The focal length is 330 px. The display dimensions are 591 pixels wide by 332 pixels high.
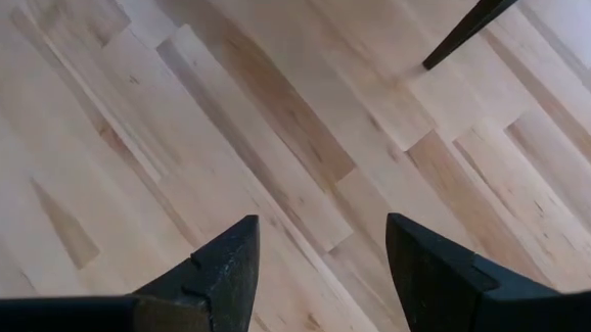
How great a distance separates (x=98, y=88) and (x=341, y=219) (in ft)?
0.96

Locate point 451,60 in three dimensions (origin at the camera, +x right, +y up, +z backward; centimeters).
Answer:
(15.7, 10.6, -33.5)

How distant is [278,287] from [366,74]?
0.24 m

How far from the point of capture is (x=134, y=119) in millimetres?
352

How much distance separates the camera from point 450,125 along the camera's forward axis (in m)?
0.33

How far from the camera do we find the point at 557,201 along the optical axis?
325 mm

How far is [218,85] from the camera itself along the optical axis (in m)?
0.35

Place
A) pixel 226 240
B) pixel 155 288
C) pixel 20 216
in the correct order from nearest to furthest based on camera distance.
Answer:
pixel 155 288, pixel 226 240, pixel 20 216

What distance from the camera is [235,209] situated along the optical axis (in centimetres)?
34.3

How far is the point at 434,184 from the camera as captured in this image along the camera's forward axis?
0.33m

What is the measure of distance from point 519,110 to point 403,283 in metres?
0.32

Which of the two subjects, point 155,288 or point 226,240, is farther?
point 226,240

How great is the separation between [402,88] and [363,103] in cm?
4.2

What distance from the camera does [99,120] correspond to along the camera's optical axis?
1.164ft

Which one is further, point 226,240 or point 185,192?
point 185,192

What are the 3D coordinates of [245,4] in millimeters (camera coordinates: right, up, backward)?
(-52, 169, -349)

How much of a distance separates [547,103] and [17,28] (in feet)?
1.85

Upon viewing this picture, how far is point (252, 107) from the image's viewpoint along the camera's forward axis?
34.5 cm

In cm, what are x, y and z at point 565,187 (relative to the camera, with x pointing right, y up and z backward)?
(26.7, -2.1, -32.5)

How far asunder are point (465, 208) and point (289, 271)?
18.8cm

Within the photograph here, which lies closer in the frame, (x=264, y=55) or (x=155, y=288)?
(x=155, y=288)

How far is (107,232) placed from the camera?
1.150ft

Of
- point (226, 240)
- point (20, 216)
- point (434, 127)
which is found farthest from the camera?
point (20, 216)
